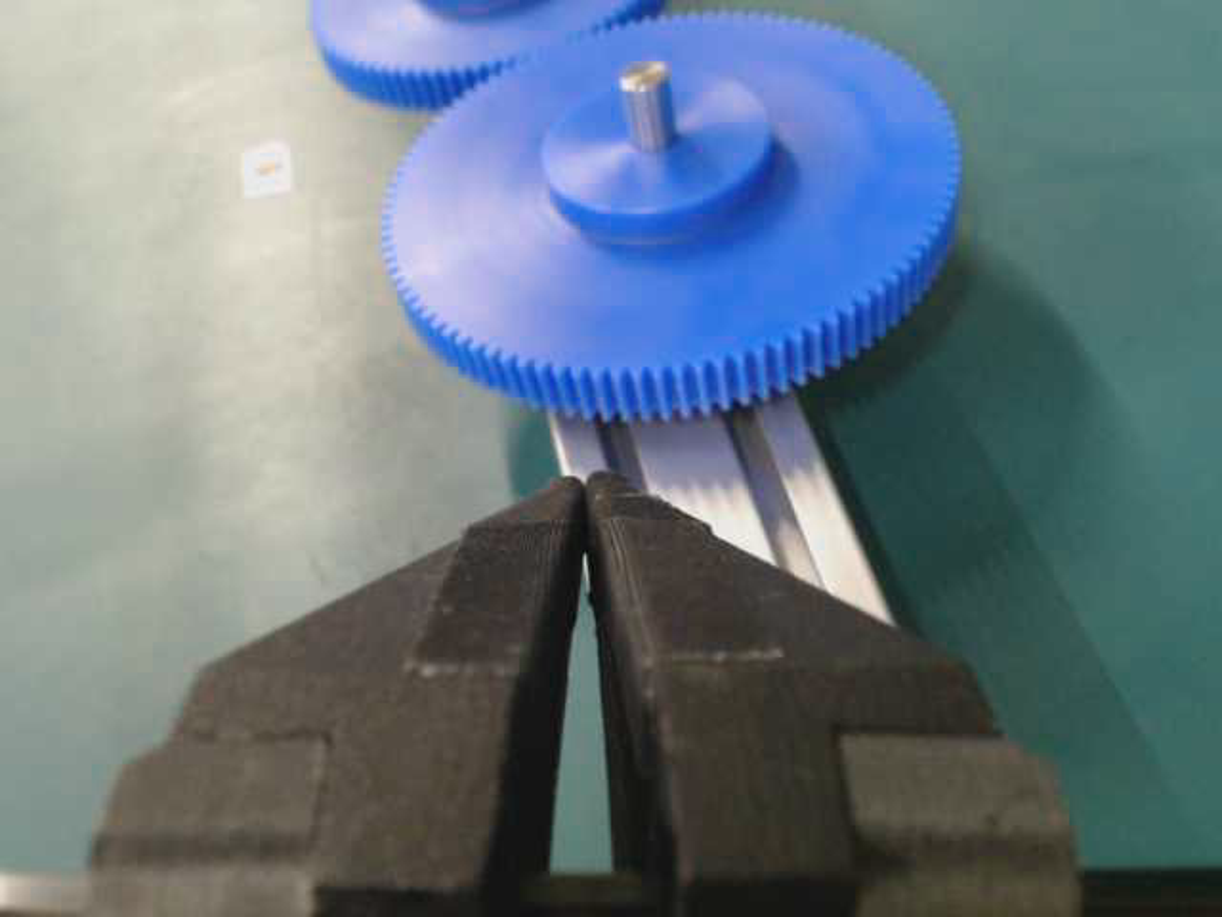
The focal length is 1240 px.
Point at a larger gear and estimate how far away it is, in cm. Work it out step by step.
Position in the image: (596, 277)
Edge pixels: (390, 271), (958, 163)
Span in pixels = √((958 − 390)² + (271 − 163)²) = 578 px
Physical span ≈ 14.5 cm
Depth = focal length × physical span / span in pixels = 1240 × 14.5 / 578 = 31.1 cm
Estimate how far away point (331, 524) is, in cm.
33.6
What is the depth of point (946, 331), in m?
0.341
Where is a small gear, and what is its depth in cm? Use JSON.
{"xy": [401, 52], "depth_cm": 38.6}
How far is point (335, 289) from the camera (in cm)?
40.2
